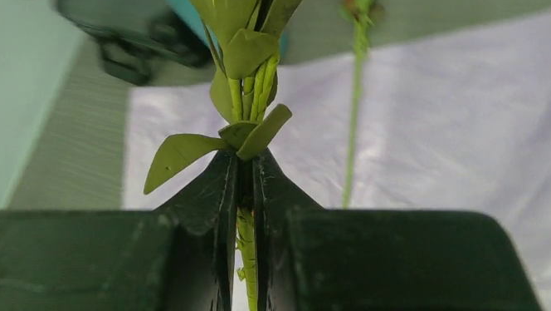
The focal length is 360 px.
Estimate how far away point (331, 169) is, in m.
0.42
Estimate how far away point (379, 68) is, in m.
0.44
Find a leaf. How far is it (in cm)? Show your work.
Position in the image: (183, 148)
Opposite edges: (168, 137), (185, 167)
Apparent size = sqrt((185 - 168)^2 + (167 - 137)^2) = 34 px
Actual size ≈ 1.2 cm
Distance from the camera = focal length * actual size / apparent size = 360 * 1.2 / 34 = 12.7 cm
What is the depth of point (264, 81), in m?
0.12
